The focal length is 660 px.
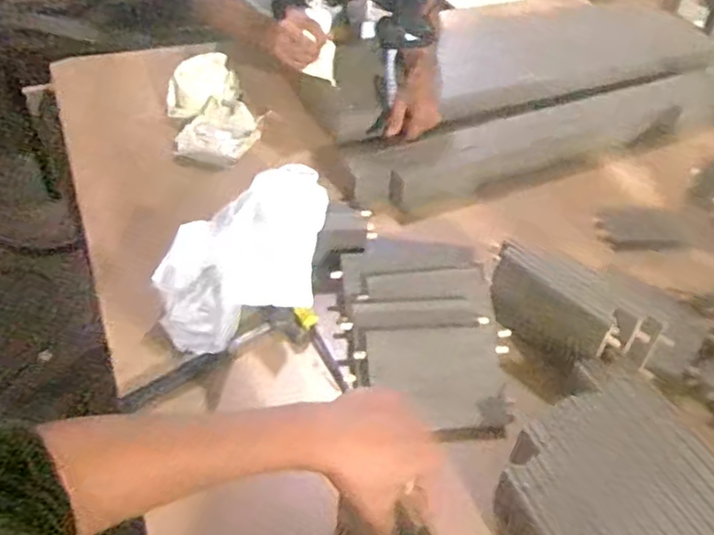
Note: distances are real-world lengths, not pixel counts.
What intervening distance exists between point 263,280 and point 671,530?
1.709ft

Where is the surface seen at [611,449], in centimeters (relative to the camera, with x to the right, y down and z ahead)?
(26.3, 18.8, 67.5)

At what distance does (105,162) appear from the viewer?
0.947 meters

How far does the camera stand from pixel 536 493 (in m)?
0.637

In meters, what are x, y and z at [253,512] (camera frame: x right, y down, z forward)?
(-0.100, 0.237, 0.647)

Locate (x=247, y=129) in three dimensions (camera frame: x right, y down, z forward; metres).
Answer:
(-0.186, -0.236, 1.125)

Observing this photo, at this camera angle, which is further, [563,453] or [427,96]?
[427,96]

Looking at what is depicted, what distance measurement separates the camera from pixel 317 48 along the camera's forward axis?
1.085 m

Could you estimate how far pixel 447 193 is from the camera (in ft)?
3.423

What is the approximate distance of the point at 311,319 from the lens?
82.5cm

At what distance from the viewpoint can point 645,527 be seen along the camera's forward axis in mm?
622

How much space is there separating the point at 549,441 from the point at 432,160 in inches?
19.30

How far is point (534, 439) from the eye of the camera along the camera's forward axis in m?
0.673

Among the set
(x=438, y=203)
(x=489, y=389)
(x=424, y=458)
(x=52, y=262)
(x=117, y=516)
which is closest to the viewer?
(x=117, y=516)

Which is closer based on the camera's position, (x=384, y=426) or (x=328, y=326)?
(x=384, y=426)

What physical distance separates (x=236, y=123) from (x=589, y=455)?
2.521ft

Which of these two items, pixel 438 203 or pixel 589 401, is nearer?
pixel 589 401

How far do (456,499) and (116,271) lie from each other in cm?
50.8

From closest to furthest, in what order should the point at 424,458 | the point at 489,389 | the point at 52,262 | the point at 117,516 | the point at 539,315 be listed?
the point at 117,516 < the point at 424,458 < the point at 489,389 < the point at 539,315 < the point at 52,262

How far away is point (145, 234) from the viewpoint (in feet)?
2.947

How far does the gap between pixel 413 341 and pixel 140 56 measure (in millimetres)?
718

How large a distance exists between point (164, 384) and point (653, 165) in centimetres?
89.9

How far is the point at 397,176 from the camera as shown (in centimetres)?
99.4
